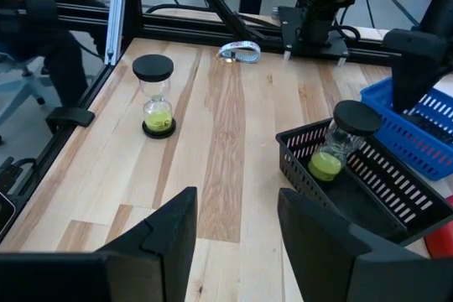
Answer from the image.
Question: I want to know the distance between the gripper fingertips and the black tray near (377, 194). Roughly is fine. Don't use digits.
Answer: Twenty-eight centimetres.

